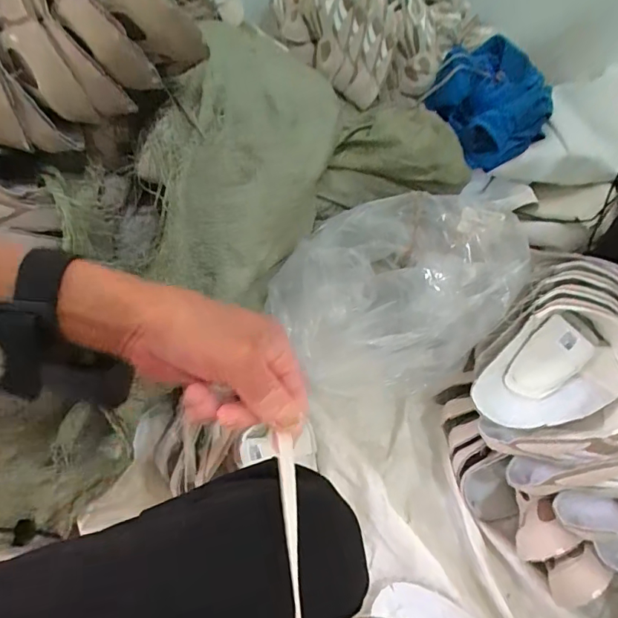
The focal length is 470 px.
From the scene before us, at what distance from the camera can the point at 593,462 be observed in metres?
0.55

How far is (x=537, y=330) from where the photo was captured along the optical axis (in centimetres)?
68.6

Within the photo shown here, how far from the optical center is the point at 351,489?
2.276 ft

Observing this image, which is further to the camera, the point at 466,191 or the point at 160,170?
the point at 466,191

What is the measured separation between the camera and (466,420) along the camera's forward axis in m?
0.71

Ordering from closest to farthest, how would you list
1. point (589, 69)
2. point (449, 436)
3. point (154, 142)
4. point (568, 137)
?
point (154, 142)
point (449, 436)
point (568, 137)
point (589, 69)

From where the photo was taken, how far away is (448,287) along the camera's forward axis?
2.221ft

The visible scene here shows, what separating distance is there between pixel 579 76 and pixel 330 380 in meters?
1.29

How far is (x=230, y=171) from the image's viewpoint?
568mm

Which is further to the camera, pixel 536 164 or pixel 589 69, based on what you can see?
pixel 589 69

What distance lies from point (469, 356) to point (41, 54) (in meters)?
0.64

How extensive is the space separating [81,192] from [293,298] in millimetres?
356

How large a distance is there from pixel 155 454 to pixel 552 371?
0.56 m

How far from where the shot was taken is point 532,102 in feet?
3.70

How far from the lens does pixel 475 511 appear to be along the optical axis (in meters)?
0.69

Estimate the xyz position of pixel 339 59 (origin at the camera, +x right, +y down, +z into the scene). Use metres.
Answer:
(0.069, -0.571, 1.085)

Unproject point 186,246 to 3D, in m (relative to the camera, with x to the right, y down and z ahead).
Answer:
(-0.144, -0.074, 0.560)

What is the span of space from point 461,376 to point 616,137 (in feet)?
2.58

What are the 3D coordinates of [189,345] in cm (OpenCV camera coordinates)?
(-6.0, 1.8, 23.8)

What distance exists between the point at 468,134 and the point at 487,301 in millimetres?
634

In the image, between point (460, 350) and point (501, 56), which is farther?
point (501, 56)

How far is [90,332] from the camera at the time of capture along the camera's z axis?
0.828 feet

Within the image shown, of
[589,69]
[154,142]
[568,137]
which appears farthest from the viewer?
[589,69]
